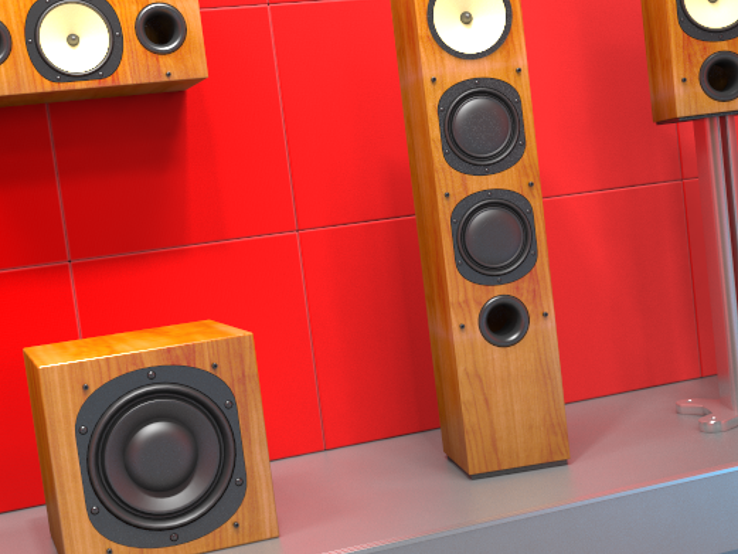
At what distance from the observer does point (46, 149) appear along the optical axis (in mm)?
2616

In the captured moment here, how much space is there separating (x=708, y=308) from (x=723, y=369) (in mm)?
517

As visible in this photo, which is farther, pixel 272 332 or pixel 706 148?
pixel 272 332

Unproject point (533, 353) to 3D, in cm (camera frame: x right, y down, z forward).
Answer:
(32, 15, 240)

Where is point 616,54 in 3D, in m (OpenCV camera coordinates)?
(0.60, -0.54, 3.05)

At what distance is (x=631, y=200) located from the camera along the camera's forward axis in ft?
10.1

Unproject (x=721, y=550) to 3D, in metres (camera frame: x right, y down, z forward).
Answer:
(0.64, 0.49, 2.26)

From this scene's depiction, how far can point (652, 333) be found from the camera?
3104mm

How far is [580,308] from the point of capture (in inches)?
120

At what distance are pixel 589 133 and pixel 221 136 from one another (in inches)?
35.6

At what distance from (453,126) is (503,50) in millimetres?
172

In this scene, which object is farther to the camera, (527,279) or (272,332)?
(272,332)

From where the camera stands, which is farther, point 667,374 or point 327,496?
point 667,374

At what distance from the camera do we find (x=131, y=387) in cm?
208

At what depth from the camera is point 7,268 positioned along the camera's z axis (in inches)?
102

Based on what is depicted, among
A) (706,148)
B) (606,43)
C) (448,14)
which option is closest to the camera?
(448,14)

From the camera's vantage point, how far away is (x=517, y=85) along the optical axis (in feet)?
7.77

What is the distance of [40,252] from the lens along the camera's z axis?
2619mm

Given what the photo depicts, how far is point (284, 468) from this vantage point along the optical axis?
2.71 metres

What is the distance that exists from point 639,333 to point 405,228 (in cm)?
67

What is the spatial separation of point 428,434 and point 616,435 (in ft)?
1.51

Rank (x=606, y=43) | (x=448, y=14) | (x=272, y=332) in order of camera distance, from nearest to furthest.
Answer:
1. (x=448, y=14)
2. (x=272, y=332)
3. (x=606, y=43)

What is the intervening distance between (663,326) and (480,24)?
1.09m
